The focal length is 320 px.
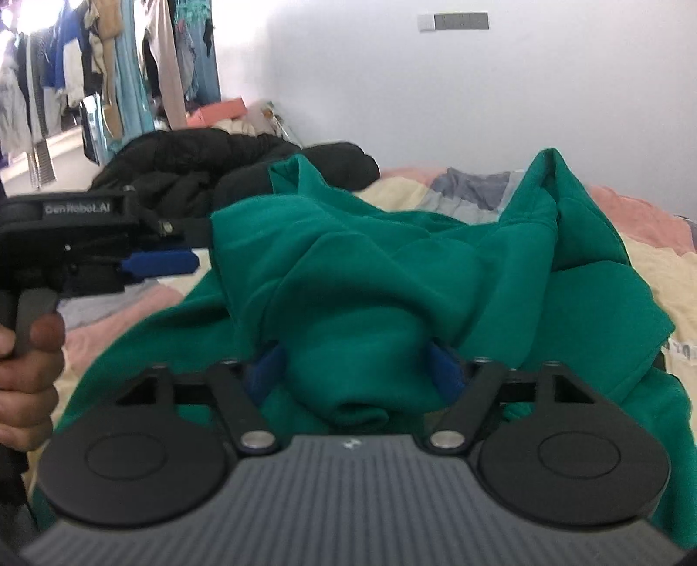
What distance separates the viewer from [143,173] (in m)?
0.54

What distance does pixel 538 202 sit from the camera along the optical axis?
10.42 inches

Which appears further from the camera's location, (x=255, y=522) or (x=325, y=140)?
(x=325, y=140)

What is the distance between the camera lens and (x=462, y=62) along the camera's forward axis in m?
1.24

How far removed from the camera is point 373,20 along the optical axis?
4.219 ft

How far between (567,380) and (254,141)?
915 mm

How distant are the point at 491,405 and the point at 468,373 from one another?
24 mm

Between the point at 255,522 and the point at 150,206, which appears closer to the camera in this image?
the point at 255,522

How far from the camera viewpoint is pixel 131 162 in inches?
20.76

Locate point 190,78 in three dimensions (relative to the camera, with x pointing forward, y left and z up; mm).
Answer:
(1279, 850, 999)

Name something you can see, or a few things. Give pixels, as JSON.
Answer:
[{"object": "crumpled green fleece hoodie", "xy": [392, 270]}, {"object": "black puffer jacket", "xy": [183, 170]}]

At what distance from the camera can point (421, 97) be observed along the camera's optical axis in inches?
55.97

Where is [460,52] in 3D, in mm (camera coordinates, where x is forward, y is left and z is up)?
(1215, -493, 1044)

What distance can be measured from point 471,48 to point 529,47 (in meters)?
0.28

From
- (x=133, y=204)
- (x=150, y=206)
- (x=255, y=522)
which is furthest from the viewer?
(x=150, y=206)

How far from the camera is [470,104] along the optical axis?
4.380 ft

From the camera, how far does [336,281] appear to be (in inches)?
5.45

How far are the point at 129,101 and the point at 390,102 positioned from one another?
1.31 metres
